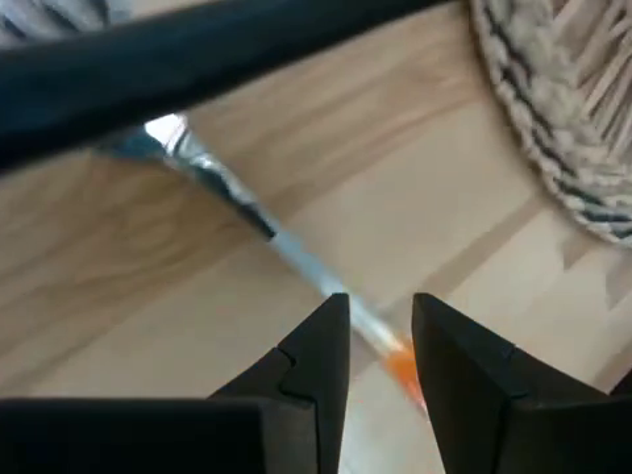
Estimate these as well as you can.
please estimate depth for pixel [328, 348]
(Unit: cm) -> 7.5 centimeters.
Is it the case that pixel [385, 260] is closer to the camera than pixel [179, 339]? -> No.
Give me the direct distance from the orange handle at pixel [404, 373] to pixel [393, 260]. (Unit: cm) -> 4.5 centimeters.
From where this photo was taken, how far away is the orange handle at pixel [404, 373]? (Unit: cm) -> 15.0 centimeters.
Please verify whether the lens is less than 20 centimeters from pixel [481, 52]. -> Yes.
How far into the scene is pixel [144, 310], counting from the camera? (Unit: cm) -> 10.5 centimeters.
